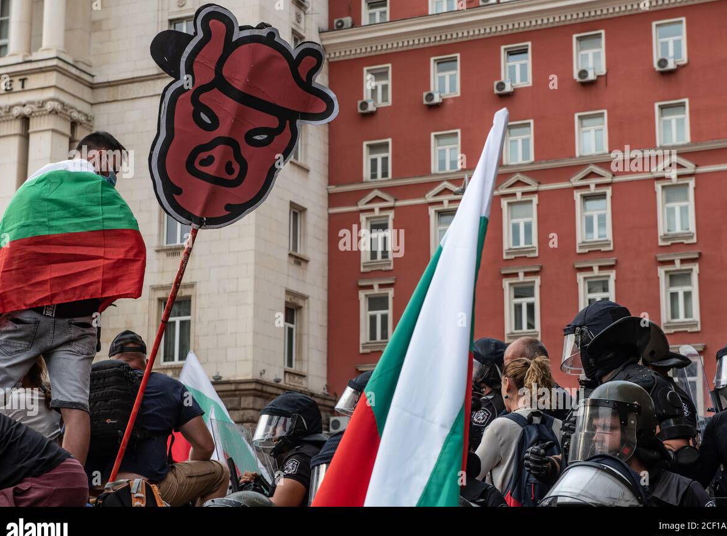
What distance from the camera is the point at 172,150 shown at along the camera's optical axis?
18.5 feet

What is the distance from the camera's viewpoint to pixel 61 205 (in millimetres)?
5287

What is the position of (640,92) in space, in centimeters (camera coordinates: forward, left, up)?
(3080, -745, 469)

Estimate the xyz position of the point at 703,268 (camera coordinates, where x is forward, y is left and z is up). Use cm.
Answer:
(2964, -880, 0)

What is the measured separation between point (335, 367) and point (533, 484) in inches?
1068

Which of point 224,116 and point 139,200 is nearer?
point 224,116

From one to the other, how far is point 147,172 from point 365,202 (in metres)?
6.31

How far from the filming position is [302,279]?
107 feet

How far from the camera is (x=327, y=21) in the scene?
35.0 metres

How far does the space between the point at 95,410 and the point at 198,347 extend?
81.9 feet

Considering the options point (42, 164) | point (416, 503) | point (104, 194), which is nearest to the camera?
point (416, 503)

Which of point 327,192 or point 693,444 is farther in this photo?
point 327,192

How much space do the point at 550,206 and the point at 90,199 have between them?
27.0 meters

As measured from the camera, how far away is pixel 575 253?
30837mm

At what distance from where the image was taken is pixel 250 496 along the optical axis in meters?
5.13

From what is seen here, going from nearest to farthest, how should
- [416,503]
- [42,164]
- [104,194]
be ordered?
[416,503]
[104,194]
[42,164]

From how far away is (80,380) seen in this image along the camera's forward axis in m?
5.06

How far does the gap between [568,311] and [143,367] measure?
2522cm

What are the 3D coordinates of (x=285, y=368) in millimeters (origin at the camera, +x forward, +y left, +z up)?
(31247, 2112, -2717)

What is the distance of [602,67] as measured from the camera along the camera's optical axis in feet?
103

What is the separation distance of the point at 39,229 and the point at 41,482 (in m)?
1.44

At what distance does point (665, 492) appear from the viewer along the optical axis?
465cm
